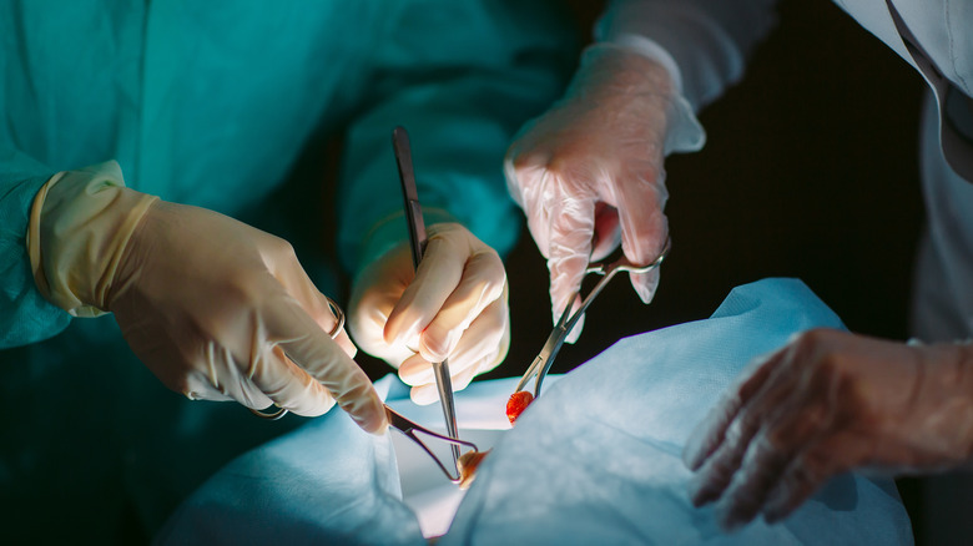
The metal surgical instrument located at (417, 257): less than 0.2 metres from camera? no
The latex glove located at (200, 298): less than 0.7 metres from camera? yes
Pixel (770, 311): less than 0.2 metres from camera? no
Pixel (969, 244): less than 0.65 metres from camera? yes
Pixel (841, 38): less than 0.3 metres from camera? no
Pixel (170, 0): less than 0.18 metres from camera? no
